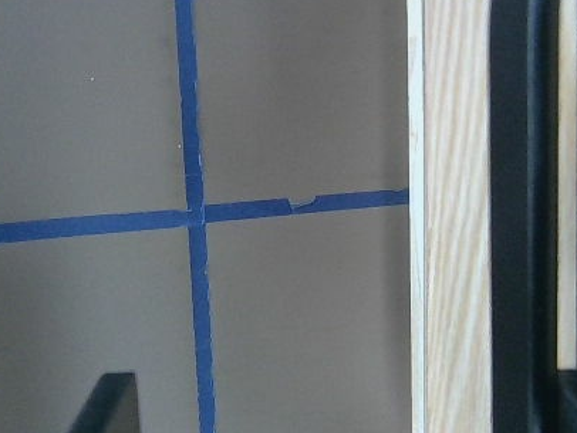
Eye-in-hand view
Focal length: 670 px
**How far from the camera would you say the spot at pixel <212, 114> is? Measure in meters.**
0.351 m.

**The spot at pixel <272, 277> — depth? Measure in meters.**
0.376 m.

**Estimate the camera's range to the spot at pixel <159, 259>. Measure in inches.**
13.9 in.

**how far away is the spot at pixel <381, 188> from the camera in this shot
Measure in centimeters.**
39.2 cm.

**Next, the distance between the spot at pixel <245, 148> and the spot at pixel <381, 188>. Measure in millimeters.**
87 mm.

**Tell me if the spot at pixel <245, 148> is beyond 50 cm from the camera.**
No.

